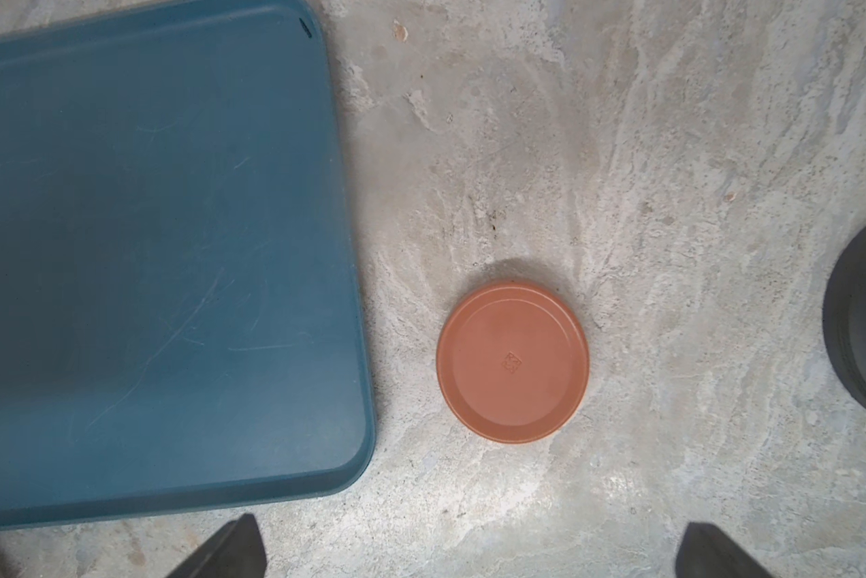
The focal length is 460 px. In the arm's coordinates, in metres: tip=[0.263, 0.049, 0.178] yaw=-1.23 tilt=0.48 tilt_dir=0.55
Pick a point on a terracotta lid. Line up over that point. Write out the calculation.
Terracotta lid: at (512, 345)
Where the gripper would land: (500, 385)
Gap right in the image ≈ 0.006 m
Gap up in the image ≈ 0.020 m
Image right, in the arm's axes = (cos(yaw), sin(yaw)) = (cos(-1.23), sin(-1.23)) = (0.334, -0.942)
Image up, in the arm's axes = (-sin(yaw), cos(yaw)) = (0.942, 0.334)
Move = gap right × image right + gap up × image up = 0.006 × (0.334, -0.942) + 0.020 × (0.942, 0.334) = (0.021, 0.001) m
Target = tip + move = (0.263, 0.049) + (0.021, 0.001) = (0.284, 0.050) m
Distance to move = √(0.021² + 0.001²) = 0.021 m
Already lined up (within 0.02 m)? 0.021 ≥ 0.02, so no
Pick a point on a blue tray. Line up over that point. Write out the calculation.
Blue tray: at (90, 198)
Where the gripper would land: (500, 385)
Gap right in the image ≈ -0.249 m
Gap up in the image ≈ 0.097 m
Image right, in the arm's axes = (cos(yaw), sin(yaw)) = (cos(-1.23), sin(-1.23)) = (0.334, -0.942)
Image up, in the arm's axes = (-sin(yaw), cos(yaw)) = (0.942, 0.334)
Move = gap right × image right + gap up × image up = -0.249 × (0.334, -0.942) + 0.097 × (0.942, 0.334) = (0.008, 0.267) m
Target = tip + move = (0.263, 0.049) + (0.008, 0.267) = (0.271, 0.316) m
Distance to move = √(0.008² + 0.267²) = 0.267 m
Already lined up (within 0.02 m)? 0.267 ≥ 0.02, so no
